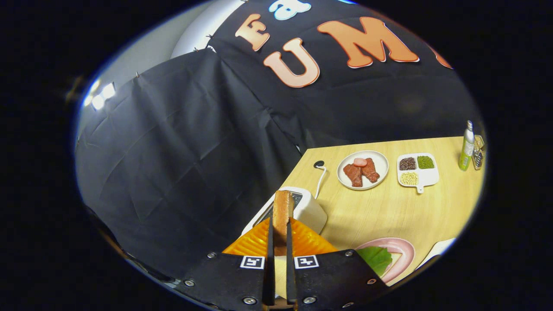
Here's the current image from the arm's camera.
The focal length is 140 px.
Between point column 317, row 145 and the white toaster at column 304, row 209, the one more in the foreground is the white toaster at column 304, row 209.
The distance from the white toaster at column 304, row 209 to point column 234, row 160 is 69.3 cm.
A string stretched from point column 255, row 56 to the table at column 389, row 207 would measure 111.0 cm.
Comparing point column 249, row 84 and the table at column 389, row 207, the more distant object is point column 249, row 84.
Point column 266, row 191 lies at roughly 101.5 cm from the camera.
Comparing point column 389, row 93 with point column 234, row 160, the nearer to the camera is point column 389, row 93.
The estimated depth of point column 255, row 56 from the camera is 66.7 cm.
